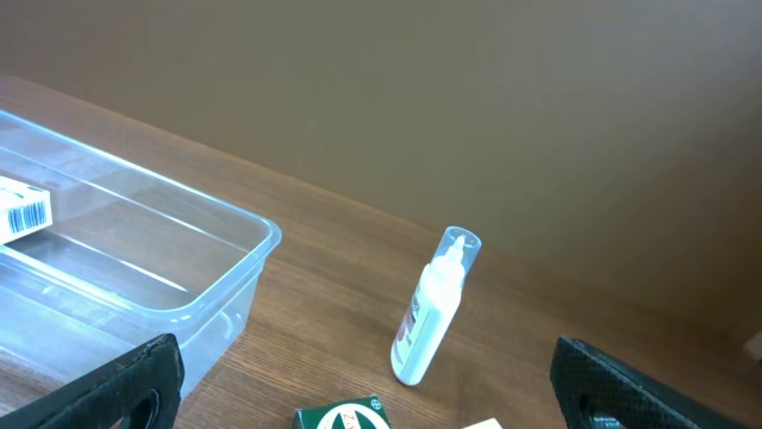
1. In the camera frame (x right, y down, z forward), what are the coordinates of the white label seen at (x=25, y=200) if the origin is placed at the point where the gripper's fingertips meet? Use mm.
(-288, -45, 218)
2. Express the bottle's location in a fingertip-centered frame whose axes match the camera (x right, y down, z forward). Units: mm.
(44, 34, 201)
